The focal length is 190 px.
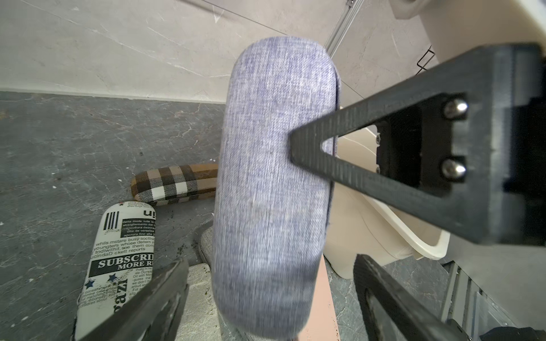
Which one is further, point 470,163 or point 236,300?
point 236,300

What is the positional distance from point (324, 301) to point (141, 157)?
15.44 inches

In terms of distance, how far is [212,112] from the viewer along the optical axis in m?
0.549

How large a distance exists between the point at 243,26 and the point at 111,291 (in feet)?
1.880

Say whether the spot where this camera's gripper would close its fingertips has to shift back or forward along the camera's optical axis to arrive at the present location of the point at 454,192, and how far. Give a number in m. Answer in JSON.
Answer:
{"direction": "back", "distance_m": 0.027}

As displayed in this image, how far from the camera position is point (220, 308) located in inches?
3.94

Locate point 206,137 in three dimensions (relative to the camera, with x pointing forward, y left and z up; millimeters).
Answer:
(470, 163, 58)

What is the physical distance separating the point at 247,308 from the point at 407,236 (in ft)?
0.771

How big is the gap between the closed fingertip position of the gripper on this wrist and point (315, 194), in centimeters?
4.2

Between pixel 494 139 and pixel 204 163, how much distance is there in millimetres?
413

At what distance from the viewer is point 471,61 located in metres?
0.065

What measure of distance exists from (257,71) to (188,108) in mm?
482

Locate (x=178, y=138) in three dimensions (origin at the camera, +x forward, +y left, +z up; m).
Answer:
(0.431, 0.212, 0.052)

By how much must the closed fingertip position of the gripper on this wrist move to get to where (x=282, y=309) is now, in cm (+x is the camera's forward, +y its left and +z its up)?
(0.1, -0.5, -1.9)

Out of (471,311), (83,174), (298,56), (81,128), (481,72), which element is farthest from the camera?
(471,311)

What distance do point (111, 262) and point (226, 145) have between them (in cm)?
22.7

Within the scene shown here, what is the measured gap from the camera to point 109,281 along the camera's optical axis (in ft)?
0.670

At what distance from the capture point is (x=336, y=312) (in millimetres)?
314

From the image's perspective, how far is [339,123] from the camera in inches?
3.34

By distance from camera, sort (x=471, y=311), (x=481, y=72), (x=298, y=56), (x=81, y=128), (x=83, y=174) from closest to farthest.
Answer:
(x=481, y=72) → (x=298, y=56) → (x=83, y=174) → (x=81, y=128) → (x=471, y=311)

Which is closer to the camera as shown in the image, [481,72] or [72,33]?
[481,72]

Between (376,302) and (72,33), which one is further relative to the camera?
(72,33)

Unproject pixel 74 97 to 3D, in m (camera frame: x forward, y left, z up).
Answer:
(0.385, 0.400, 0.123)

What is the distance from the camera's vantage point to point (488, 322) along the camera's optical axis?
438mm

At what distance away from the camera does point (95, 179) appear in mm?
300

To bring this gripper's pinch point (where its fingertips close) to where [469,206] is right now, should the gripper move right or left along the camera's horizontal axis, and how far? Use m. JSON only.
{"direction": "right", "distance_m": 0.068}

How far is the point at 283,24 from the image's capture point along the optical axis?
1.872 feet
